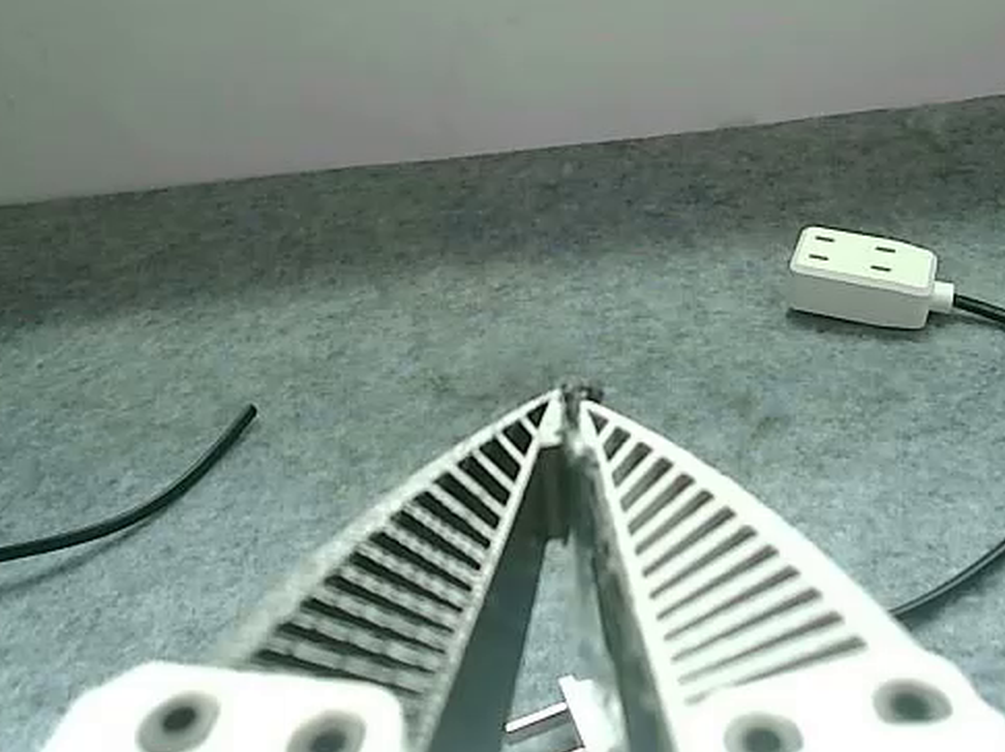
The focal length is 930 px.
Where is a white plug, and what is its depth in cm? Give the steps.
Position in the image: (848, 275)
Opposite edges: (790, 264), (952, 296)
Size in the image = sqrt((952 - 790)^2 + (296 - 264)^2) = 165 px
True size ≈ 5.6 cm
Distance = focal length * true size / size in the image = 930 * 5.6 / 165 = 31.6 cm
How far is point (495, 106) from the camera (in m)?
0.465
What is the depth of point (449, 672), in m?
0.086
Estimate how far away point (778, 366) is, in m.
0.321
